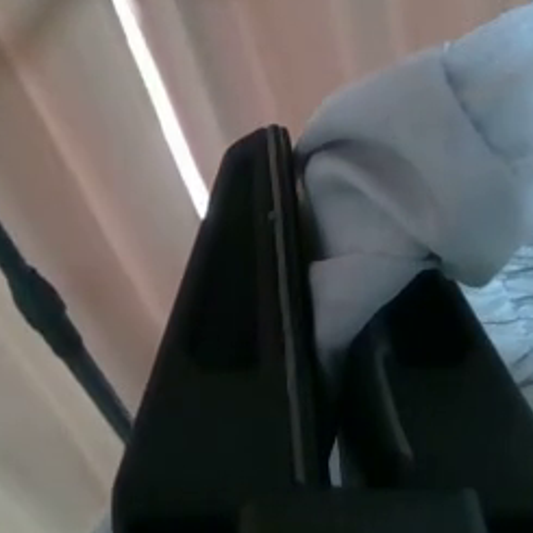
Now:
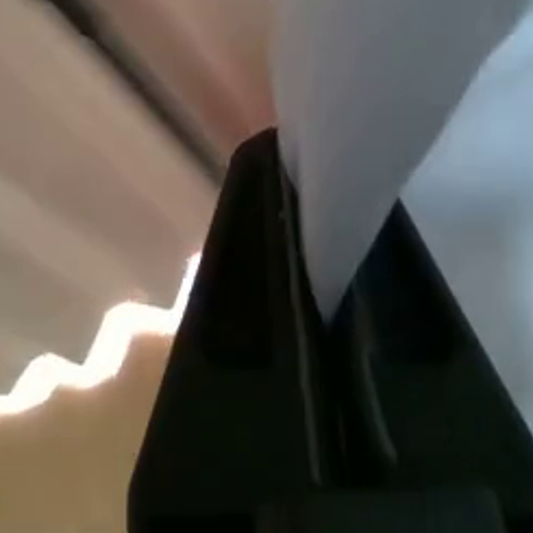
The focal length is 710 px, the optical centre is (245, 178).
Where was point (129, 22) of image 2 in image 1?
[101, 314]
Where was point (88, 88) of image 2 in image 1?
[52, 364]
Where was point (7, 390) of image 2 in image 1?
out of view
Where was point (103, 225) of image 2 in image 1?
[35, 490]
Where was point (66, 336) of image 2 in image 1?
out of view
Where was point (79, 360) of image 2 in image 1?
out of view
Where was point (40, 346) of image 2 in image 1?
out of view
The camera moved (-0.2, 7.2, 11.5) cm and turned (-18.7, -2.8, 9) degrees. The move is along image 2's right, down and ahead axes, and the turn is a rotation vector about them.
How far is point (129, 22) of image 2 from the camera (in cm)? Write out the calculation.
Match in image 1: (101, 314)
Lens distortion: small
Without the rotation = (101, 314) rotated by (18.7, 2.8, -9) degrees = (143, 99)
Shift in y = 99 - 22 = 77 px
Pixels from centre = 99 - 178 = -79 px
Depth = (focal length * move down - pixels from centre * move ahead) / shift = (710 * 7.2 - (-79) * 11.5) / 77 = (5112 - (-908.5)) / 77 = 6020.5 / 77 = 78.2 cm
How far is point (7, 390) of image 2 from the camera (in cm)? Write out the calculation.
Match in image 1: out of view, so can't triangulate
Depth: about 123.3 cm
